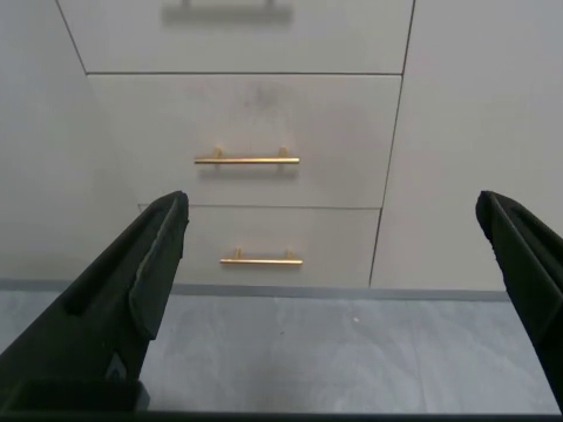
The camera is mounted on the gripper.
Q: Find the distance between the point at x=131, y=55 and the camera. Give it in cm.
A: 47.3
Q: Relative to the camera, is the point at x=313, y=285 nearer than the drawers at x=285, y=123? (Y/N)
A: N.
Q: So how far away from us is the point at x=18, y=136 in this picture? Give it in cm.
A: 57.9
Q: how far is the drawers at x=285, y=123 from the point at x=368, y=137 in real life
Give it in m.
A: 0.114
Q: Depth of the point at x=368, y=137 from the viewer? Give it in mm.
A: 513
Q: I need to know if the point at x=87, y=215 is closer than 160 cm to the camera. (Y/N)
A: Y.
